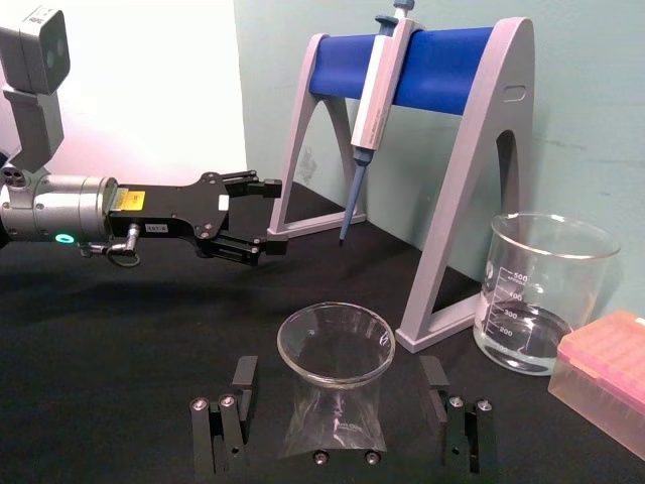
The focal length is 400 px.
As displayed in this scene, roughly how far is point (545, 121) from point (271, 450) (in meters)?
0.369

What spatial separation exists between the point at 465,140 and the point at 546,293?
135 millimetres

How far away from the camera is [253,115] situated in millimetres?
980

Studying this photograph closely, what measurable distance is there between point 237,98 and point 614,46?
866 millimetres

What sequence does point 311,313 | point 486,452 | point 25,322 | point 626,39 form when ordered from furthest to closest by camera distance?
1. point 25,322
2. point 626,39
3. point 311,313
4. point 486,452

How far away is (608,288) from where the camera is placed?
1.161 feet

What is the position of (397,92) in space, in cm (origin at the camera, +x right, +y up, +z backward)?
(7.5, 14.5, -38.1)

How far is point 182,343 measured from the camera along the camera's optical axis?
37.0 cm

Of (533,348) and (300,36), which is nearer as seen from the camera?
(533,348)

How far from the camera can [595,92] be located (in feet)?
1.083

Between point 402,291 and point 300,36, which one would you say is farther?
point 300,36

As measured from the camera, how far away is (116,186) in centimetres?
34.2

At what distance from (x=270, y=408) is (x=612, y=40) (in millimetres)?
393

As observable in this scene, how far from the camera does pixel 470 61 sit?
12.53 inches

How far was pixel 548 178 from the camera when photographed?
38.0cm

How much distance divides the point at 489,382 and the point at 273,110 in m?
0.727

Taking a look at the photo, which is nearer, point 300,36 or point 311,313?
point 311,313

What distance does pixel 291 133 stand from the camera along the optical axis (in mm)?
537

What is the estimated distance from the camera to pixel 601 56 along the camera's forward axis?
321mm

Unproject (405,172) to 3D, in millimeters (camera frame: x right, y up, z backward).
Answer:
(120, 97, -555)

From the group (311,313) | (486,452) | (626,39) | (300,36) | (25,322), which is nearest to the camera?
(486,452)

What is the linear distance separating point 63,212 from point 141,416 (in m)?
0.170

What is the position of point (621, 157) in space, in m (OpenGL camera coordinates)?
(0.248, 0.070, -0.324)
